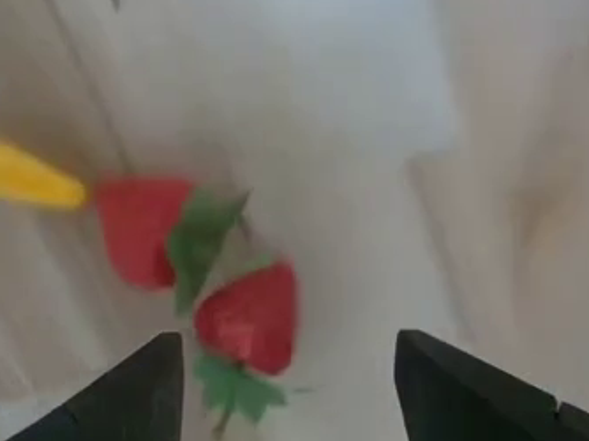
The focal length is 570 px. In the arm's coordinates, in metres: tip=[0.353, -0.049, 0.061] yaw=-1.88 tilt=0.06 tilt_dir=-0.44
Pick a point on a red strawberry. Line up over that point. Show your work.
Red strawberry: pixel (247, 313)
Going straight down, the gripper lands at: (267, 244)
Offset right in the picture ≈ -0.007 m
Offset up in the picture ≈ -0.012 m
Picture right, in the arm's axes = (cos(yaw), sin(yaw)) = (cos(-1.88), sin(-1.88)) = (-0.304, -0.953)
Picture up, in the arm's axes = (-sin(yaw), cos(yaw)) = (0.953, -0.304)
Move = offset right × picture right + offset up × picture up = -0.007 × (-0.304, -0.953) + (-0.012) × (0.953, -0.304) = (-0.009, 0.010) m
Target = tip + move = (0.353, -0.049) + (-0.009, 0.010) = (0.344, -0.039) m
Distance to move = √((-0.009)² + 0.010²) = 0.013 m
Lined up before moving (within 0.02 m)? 0.013 < 0.02, so yes
